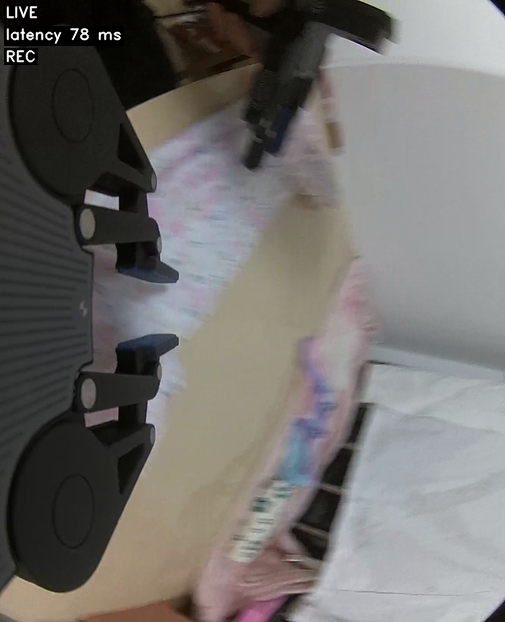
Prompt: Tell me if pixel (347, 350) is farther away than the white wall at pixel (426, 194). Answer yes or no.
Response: Yes.

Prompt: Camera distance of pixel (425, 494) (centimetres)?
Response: 48.7 cm.

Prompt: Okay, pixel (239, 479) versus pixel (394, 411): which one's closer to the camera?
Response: Pixel (239, 479).

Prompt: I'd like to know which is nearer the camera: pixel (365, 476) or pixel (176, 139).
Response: Pixel (176, 139).

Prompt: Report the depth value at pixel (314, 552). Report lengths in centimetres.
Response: 53.0 cm.

